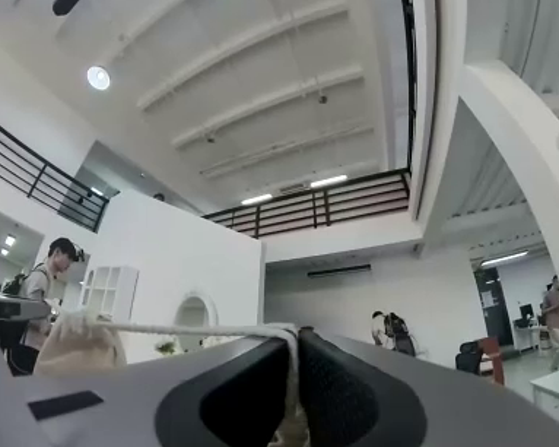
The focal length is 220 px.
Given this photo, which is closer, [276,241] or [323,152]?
[276,241]

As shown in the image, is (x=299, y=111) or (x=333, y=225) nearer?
(x=333, y=225)

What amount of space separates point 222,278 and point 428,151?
234.6 cm

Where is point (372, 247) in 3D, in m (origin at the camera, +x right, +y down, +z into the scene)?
(1.415, 0.368, 3.171)

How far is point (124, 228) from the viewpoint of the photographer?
11.205ft

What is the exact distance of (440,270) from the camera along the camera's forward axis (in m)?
3.518

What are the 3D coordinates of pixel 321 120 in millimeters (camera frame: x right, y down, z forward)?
(1105, -2773, 5561)

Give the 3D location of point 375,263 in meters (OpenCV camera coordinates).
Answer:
(1.910, 0.805, 4.118)

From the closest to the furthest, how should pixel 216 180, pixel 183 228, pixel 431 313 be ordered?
pixel 183 228 < pixel 431 313 < pixel 216 180

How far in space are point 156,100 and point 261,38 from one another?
319.6 centimetres

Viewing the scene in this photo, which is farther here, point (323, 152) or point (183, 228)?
point (323, 152)

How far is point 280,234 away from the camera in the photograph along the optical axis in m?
3.982

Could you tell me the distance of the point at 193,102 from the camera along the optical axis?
5297mm

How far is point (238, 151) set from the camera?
21.972 ft

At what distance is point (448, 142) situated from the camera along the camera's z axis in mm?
1339

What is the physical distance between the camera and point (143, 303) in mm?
2448

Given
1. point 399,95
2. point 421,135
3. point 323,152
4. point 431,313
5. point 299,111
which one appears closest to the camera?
point 421,135

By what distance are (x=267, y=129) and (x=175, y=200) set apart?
4003 mm

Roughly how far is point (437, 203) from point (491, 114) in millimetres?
1544

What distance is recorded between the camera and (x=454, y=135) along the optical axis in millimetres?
1269

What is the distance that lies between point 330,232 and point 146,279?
2.770 metres

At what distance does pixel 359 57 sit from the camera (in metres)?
3.993

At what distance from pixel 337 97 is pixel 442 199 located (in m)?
4.104
